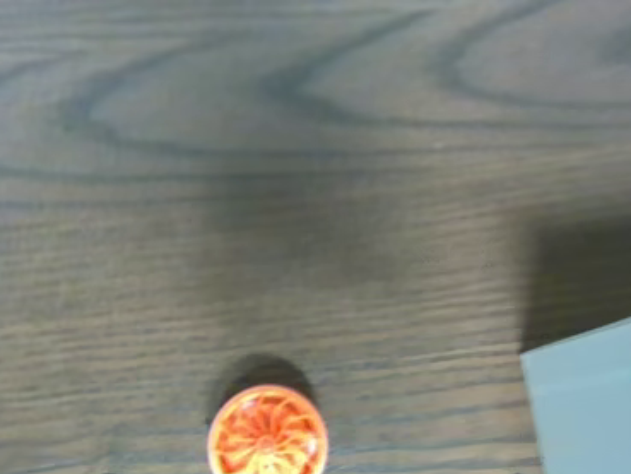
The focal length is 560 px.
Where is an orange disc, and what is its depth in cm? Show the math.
Location: (269, 433)
Edge pixels: (207, 446), (327, 446)
Apparent size = 327 − 207 = 120 px
True size ≈ 5.2 cm
Distance from the camera = focal length × true size / apparent size = 560 × 5.2 / 120 = 24.3 cm
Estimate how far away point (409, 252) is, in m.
0.287
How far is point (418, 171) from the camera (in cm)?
29.6
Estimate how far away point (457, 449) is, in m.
0.268
